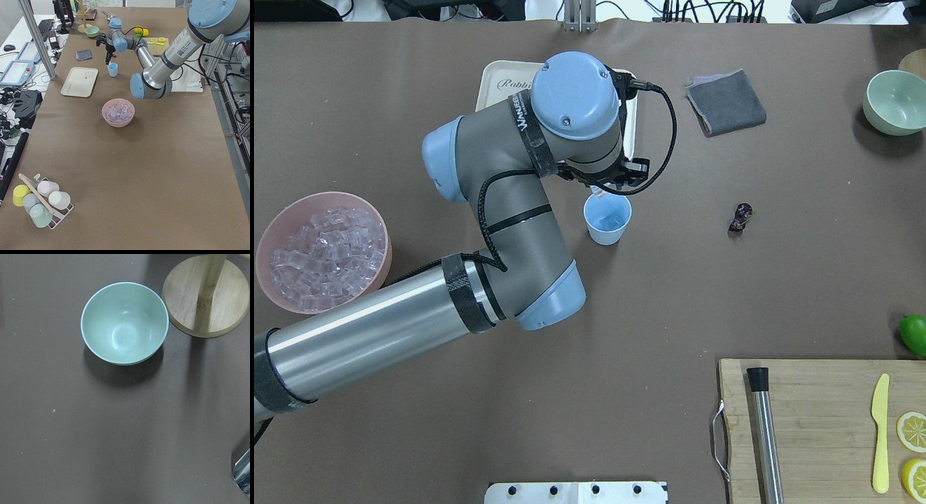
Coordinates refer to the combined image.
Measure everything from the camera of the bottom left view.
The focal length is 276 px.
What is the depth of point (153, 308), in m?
0.440
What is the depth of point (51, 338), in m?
0.481
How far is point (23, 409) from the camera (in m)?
0.459
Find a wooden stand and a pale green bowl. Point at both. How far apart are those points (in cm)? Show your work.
Wooden stand: at (206, 293), depth ≈ 44.6 cm
Pale green bowl: at (124, 322), depth ≈ 46.8 cm
Difference across the image ≈ 14.0 cm
Depth difference = 46.8 − 44.6 = 2.2 cm
Total distance = √(difference across the image² + depth difference²) = √(14.0² + 2.2²) = 14.2 cm
